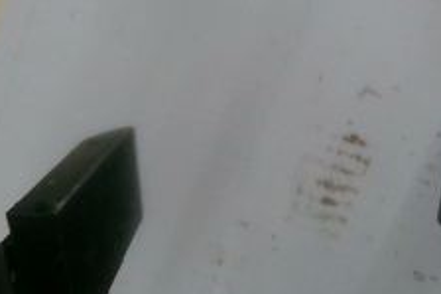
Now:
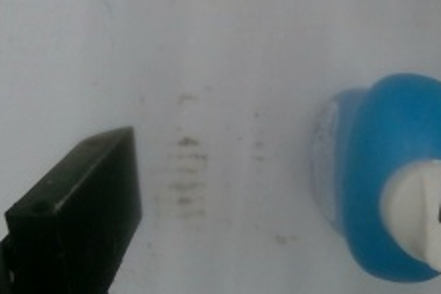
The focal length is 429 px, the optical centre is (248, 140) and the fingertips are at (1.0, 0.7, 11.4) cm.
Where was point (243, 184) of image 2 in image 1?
[398, 204]
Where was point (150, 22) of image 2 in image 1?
out of view
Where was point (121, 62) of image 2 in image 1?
[309, 30]
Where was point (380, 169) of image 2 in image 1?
out of view
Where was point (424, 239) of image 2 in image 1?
out of view
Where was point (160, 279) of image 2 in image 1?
[273, 276]
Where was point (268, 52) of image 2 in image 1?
out of view
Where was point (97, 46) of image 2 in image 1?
[289, 4]
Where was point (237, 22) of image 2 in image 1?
out of view
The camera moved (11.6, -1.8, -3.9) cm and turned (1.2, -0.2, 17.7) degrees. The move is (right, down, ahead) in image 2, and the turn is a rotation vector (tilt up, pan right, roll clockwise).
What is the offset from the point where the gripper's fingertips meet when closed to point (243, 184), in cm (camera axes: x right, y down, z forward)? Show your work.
In image 1: (398, 204)
Lens distortion: small
Corrected for the turn = (398, 204) rotated by (-1.2, 0.2, -17.7) degrees = (414, 164)
Parallax in x = 414 − 243 = 171 px
Pixels from centre = 414 − 248 = 166 px
Depth = (focal length × move right − pixels from centre × move ahead) / parallax = (429 × 11.6 − 166 × (-3.9)) / 171 = (4976.4 − (-647.4)) / 171 = 5623.8 / 171 = 32.9 cm
Right of the camera = (x − centre x) × depth / focal length = (243 − 248) × 32.9 / 429 = -0.4 cm
Down from the camera = (y − centre y) × depth / focal length = (184 − 140) × 32.9 / 429 = 3.4 cm
From the fingertips = (right, down, depth) − fingertips = (-0.4, 3.4, 32.9) − (1.0, 0.7, 11.4) = (-1.4, 2.7, 21.5) cm
Would the fingertips close on that exact spot? no
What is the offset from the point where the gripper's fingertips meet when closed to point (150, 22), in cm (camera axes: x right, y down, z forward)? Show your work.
In image 1: out of view, so can't triangulate
Estimated depth ≈ 32.6 cm
Right of the camera = (x − centre x) × depth / focal length = (150 − 248) × 32.6 / 429 = -7.4 cm
Down from the camera = (y − centre y) × depth / focal length = (22 − 140) × 32.6 / 429 = -9.0 cm
From the fingertips = (right, down, depth) − fingertips = (-7.4, -9.0, 32.6) − (1.0, 0.7, 11.4) = (-8.4, -9.7, 21.2) cm
Would the fingertips close on that exact spot? no
